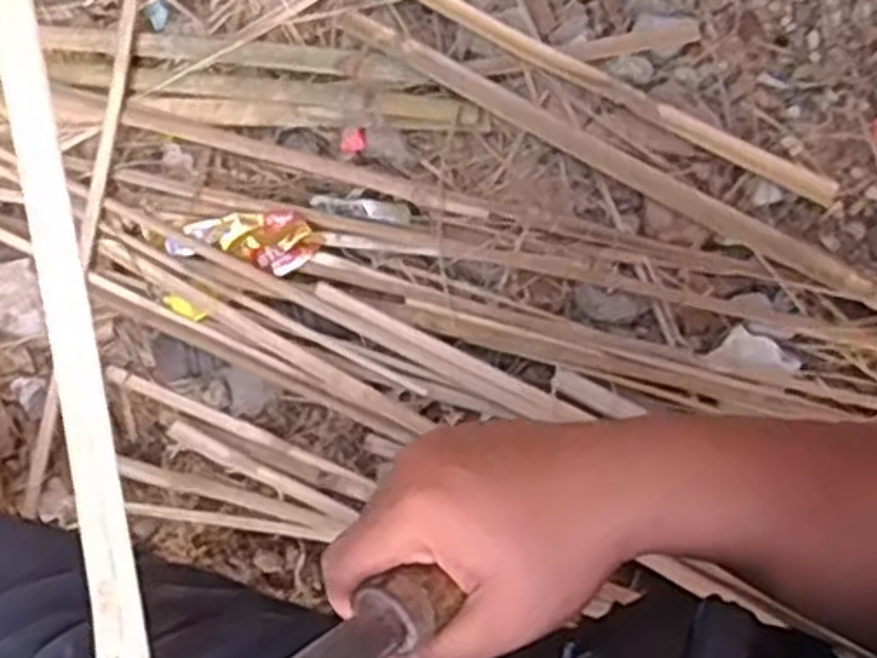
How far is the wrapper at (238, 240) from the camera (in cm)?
90.1
